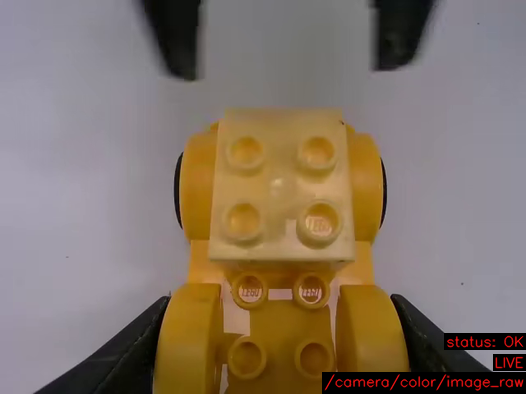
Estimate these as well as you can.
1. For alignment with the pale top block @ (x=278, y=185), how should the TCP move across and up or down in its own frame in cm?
Right: 0.2cm, up: 4.2cm
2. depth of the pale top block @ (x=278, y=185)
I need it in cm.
7.6cm
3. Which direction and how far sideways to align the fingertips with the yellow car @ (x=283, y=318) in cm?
Right: 0.3cm
